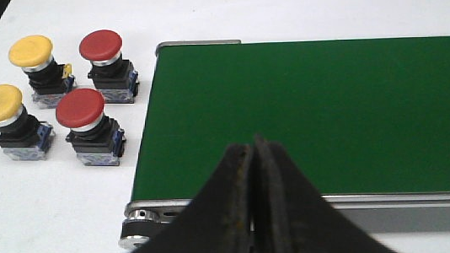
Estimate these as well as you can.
* **line length the red button cap @ <101, 45> to the yellow button @ <32, 51>:** 61 millimetres
* **the yellow button @ <32, 51> depth from viewpoint:** 376 millimetres
* **the red button cap @ <101, 45> est. width:** 38 millimetres
* **the yellow button @ <32, 51> real width:** 36 millimetres
